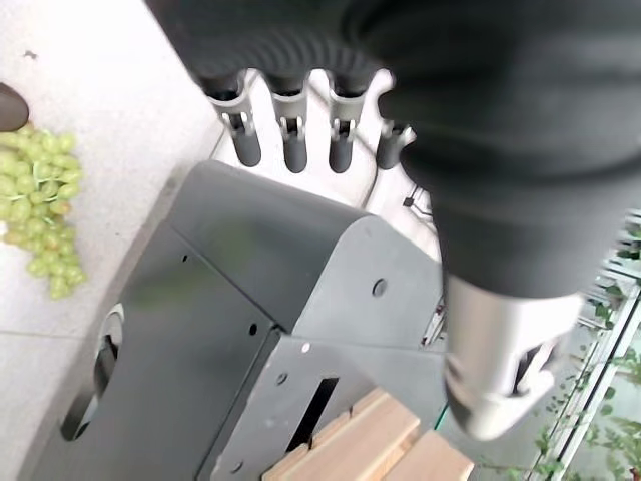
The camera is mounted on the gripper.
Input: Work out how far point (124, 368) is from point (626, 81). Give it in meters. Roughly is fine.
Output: 0.53
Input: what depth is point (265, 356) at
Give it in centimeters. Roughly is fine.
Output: 27
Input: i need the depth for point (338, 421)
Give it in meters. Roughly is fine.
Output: 0.38
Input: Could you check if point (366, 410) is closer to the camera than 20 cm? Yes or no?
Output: no
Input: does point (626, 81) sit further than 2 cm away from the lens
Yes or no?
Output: yes
